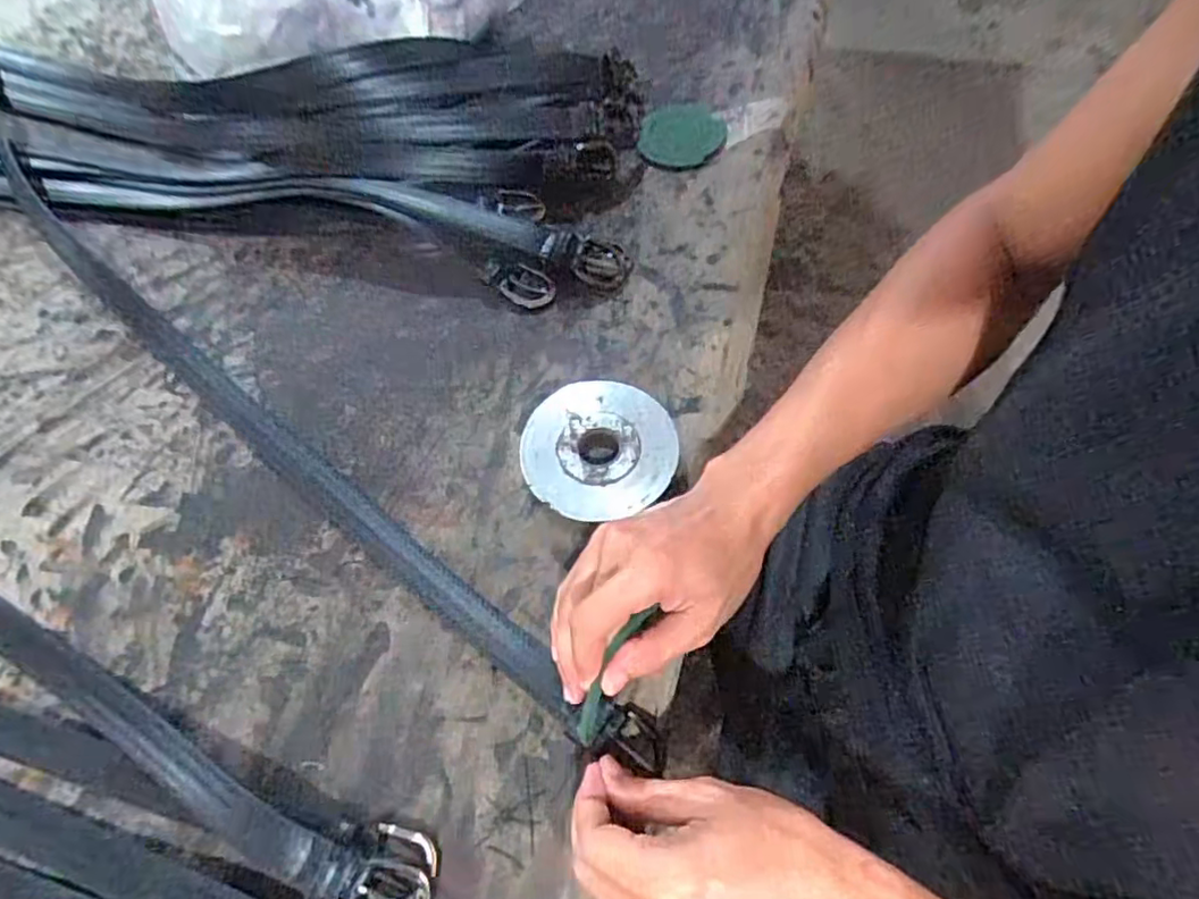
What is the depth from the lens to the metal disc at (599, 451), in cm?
42.2
